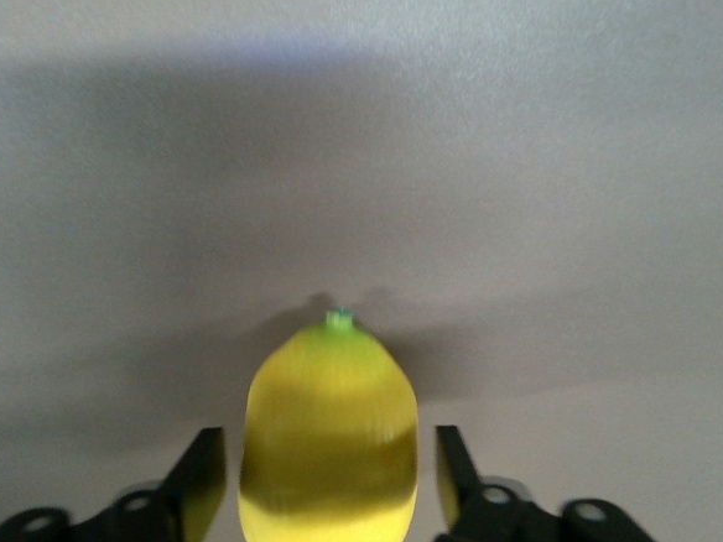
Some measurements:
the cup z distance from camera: Not in frame.
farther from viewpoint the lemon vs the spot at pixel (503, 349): The spot at pixel (503, 349).
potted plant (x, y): Not in view.
